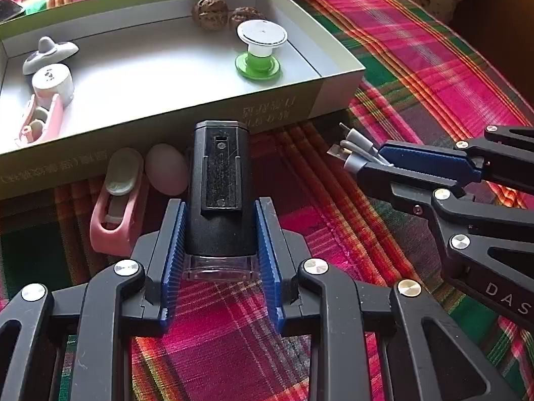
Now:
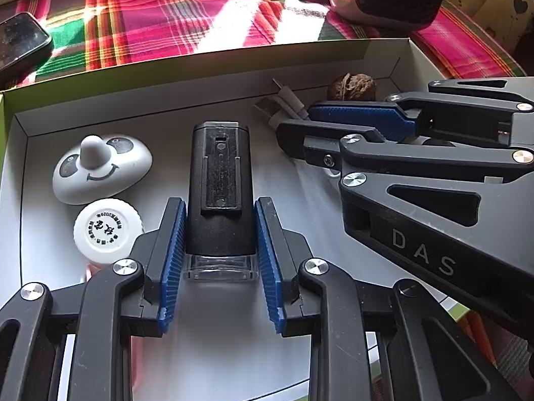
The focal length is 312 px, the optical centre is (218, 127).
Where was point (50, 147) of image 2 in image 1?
[23, 57]
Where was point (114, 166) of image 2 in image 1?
[57, 49]
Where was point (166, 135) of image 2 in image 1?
[91, 45]
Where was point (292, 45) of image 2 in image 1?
out of view
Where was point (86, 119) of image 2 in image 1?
hidden
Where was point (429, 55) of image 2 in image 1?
out of view
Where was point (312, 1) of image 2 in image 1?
out of view
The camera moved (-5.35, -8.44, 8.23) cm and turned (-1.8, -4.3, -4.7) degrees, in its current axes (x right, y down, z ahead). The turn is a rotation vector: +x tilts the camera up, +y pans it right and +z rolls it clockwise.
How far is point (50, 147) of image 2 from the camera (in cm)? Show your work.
In image 1: (23, 57)
Lens distortion: too large to triangulate
Depth by eye ~ 14.3 cm
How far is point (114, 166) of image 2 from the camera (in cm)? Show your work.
In image 1: (57, 49)
Lens distortion: too large to triangulate
Depth by eye ~ 11.5 cm
